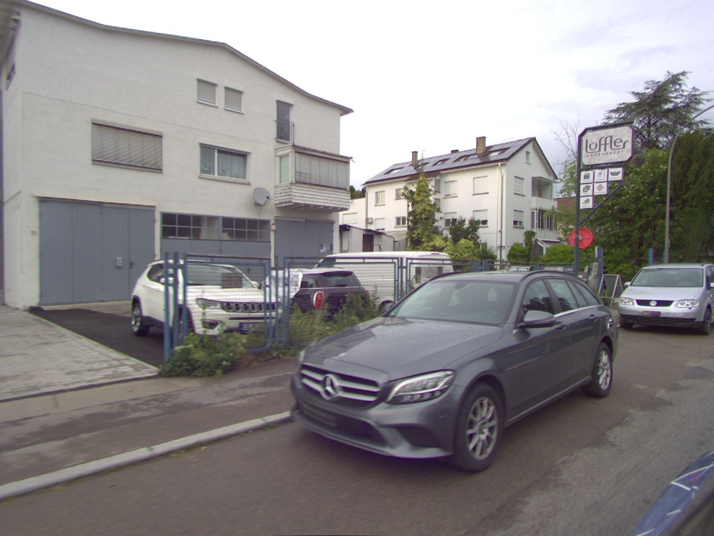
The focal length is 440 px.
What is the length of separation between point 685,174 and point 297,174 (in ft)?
68.1

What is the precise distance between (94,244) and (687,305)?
17.4 meters

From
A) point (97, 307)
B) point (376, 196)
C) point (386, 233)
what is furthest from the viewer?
point (376, 196)

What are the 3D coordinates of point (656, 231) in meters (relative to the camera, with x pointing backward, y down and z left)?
(-25.94, -1.98, -16.75)

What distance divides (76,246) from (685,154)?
2942cm

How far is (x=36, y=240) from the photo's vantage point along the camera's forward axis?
13883 millimetres

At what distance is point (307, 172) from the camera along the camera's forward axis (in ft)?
66.5

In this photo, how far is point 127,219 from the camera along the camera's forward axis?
625 inches

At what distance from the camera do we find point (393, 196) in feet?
150

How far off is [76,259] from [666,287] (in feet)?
57.2

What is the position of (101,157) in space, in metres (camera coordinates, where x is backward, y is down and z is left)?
(-15.23, -3.81, 9.10)

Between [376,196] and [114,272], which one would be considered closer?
[114,272]

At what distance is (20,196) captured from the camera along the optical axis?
45.1 feet

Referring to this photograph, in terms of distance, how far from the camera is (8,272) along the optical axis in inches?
642

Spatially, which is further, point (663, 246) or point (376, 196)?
point (376, 196)

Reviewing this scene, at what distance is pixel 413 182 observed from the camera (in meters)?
42.2

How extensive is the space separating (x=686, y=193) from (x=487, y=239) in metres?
15.0

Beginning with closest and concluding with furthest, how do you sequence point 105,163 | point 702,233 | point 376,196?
point 105,163
point 702,233
point 376,196

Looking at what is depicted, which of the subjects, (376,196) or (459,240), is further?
(376,196)

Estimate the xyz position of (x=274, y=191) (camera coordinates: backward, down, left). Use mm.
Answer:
(-20598, -3442, 3879)

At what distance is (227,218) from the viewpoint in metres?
23.2

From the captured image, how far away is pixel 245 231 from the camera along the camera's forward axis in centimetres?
2198

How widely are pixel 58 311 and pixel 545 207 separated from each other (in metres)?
38.7
